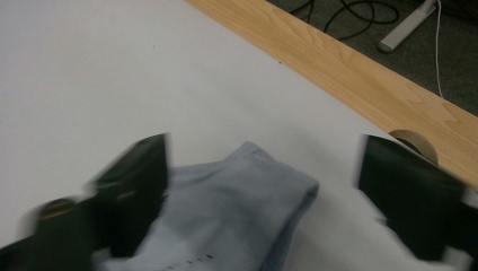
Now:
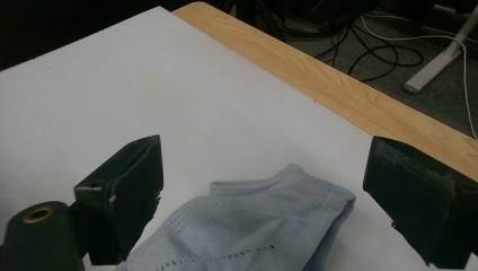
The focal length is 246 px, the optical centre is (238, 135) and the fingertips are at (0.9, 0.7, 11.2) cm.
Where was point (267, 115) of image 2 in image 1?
[223, 80]
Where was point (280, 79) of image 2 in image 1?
[239, 35]
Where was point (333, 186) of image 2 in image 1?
[290, 172]
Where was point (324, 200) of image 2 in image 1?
[276, 192]
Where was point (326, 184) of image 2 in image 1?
[281, 170]
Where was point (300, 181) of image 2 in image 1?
[249, 167]
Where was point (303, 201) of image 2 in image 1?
[252, 193]
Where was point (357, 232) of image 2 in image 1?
[323, 220]
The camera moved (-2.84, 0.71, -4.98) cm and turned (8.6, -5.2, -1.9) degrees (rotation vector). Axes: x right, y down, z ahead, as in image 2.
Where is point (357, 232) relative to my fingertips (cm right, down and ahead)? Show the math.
Match in image 1: (323, 220)
Lens distortion: small
Corrected for the turn = (323, 220) rotated by (-8.6, 5.2, 1.9) degrees = (352, 272)
Disparity in y = 272 - 232 = 40 px
Pixels from centre = 272 - 135 = 137 px
Depth = (focal length * move down - pixels from centre * move ahead) / disparity = (246 * 0.71 - 137 * (-4.98)) / 40 = (174.66 - (-682.26)) / 40 = 856.92 / 40 = 21.4 cm
Right of the camera: about 10.5 cm
Down from the camera: about 8.5 cm
From the fingertips = (right, down, depth) - fingertips = (10.5, 8.5, 21.4) - (0.9, 0.7, 11.2) = (9.6, 7.8, 10.2) cm
Between the fingers? no
